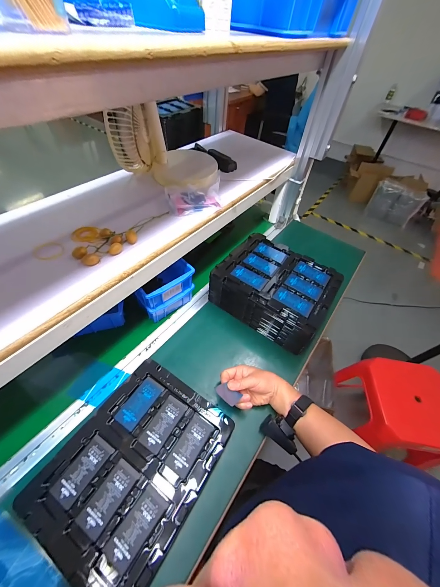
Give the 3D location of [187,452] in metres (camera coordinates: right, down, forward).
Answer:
(-0.054, 0.268, 0.387)

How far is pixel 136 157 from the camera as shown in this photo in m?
0.521

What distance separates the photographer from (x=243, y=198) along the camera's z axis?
585 mm

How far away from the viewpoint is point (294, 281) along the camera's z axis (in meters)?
0.566

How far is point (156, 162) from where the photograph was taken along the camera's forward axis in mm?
584

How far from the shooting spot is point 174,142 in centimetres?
80.5

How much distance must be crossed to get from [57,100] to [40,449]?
0.526 meters

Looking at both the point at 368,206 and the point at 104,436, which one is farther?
the point at 368,206

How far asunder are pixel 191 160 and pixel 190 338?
462mm

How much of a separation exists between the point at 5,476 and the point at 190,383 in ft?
1.098

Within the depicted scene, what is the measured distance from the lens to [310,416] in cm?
42.8

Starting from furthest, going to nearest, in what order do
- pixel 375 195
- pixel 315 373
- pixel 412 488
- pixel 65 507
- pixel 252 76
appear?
pixel 375 195 → pixel 315 373 → pixel 252 76 → pixel 65 507 → pixel 412 488

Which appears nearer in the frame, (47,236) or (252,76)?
(252,76)

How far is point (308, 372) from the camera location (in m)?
1.175

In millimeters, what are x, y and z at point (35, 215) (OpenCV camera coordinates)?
(-365, -154, 456)

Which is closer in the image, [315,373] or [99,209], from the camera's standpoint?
[99,209]

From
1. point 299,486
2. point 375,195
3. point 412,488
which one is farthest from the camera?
point 375,195

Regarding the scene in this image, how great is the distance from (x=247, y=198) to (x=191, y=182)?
0.148 m

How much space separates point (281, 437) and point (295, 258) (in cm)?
41.7

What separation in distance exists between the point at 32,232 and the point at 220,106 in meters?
0.709

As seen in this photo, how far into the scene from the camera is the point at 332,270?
0.594 m

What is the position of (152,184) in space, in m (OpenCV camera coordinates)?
(-0.174, -0.282, 0.594)

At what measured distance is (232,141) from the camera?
32.33 inches
